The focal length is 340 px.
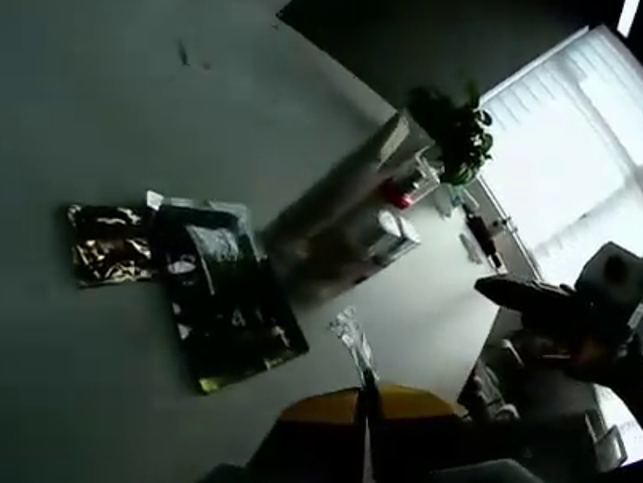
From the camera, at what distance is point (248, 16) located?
2.444ft

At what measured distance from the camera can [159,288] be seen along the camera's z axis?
0.222 metres

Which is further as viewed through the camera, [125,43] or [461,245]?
[461,245]

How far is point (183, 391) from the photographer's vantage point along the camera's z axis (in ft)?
0.631

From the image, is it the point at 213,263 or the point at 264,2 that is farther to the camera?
the point at 264,2

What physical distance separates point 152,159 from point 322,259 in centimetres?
18.3

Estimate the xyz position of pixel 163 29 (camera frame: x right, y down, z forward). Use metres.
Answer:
(-0.251, -0.315, 0.399)

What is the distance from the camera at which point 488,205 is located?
2.269 metres

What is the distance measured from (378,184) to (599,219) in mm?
2475

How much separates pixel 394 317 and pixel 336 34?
10.374ft

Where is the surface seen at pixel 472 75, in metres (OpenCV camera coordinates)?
(1.180, -1.330, 2.269)

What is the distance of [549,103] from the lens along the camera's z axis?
2.003m

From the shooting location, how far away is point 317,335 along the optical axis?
32.0cm

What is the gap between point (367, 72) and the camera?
108.10 inches

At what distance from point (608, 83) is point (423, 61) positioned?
1.605 meters

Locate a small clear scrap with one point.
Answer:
(352, 331)

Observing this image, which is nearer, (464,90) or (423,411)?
(423,411)

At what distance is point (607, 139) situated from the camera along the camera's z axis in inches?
69.10
